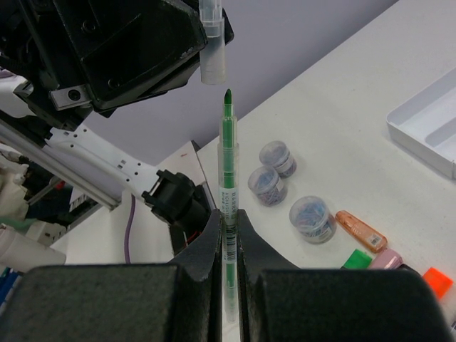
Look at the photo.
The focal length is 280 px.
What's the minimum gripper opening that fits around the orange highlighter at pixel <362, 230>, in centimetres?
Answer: 2.8 centimetres.
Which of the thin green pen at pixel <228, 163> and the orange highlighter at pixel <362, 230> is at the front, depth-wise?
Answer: The thin green pen.
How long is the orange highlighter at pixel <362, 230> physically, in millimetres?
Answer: 86 millimetres.
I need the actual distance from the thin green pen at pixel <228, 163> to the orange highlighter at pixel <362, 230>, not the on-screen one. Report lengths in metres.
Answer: 0.344 metres.
